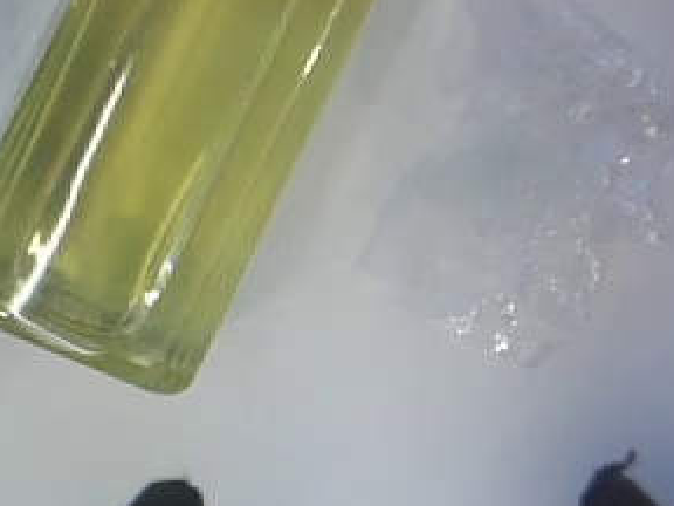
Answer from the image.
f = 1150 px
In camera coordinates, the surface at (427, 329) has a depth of 31.3 centimetres.
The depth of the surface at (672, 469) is 32.9 centimetres.
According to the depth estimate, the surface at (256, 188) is 25.2 centimetres from the camera.
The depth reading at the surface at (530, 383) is 31.9 centimetres.
